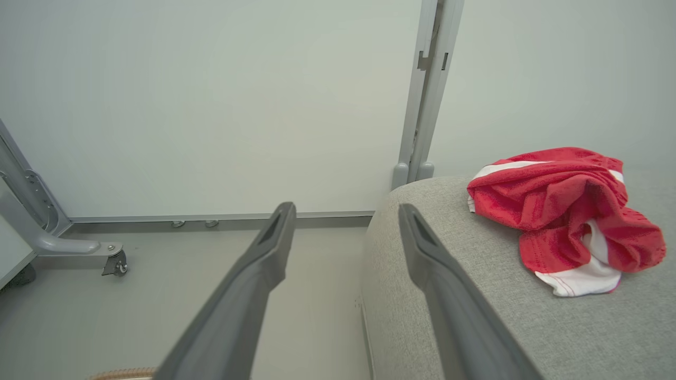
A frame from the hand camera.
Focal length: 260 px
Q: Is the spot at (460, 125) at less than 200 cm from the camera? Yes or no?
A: yes
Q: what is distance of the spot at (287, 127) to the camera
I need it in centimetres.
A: 59 cm, roughly.
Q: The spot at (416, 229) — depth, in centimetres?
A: I'd say 9 cm.
